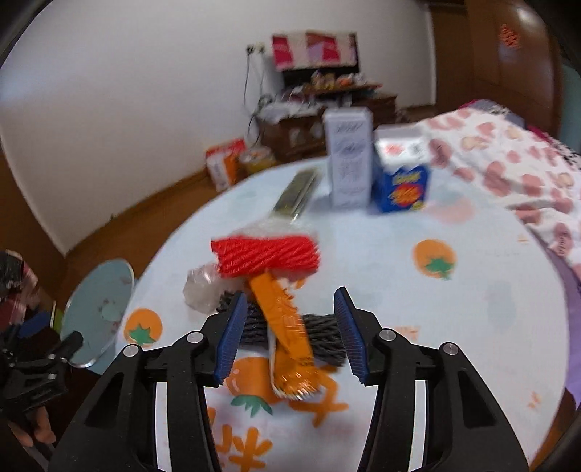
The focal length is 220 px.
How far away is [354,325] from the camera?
0.08 m

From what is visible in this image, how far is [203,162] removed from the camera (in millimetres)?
1880

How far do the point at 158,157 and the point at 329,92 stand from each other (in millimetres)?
1557

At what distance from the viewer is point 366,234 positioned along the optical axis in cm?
26.8

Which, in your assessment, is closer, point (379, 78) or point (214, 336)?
point (214, 336)

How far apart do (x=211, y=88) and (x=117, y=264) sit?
5.874 ft

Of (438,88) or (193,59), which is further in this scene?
(438,88)

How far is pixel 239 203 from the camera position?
35.5 cm

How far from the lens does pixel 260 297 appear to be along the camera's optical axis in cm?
17.7

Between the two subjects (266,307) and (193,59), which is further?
(193,59)

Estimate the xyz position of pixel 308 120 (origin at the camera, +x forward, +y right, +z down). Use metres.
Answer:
(1.637, 0.167, -0.957)

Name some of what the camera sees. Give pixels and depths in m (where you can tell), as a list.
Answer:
- crumpled clear plastic bag (203, 291)
- long orange-and-white foil snack sachet (287, 327): 0.149 m
- dark grey knitted cloth (323, 336): 0.163 m

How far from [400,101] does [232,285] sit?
3516mm

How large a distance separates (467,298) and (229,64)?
6.933 feet

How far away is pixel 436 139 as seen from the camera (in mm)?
637

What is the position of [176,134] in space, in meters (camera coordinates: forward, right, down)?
(1.604, -0.947, -0.889)

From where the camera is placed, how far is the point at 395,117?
6.818ft

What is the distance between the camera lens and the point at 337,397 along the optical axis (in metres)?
0.14
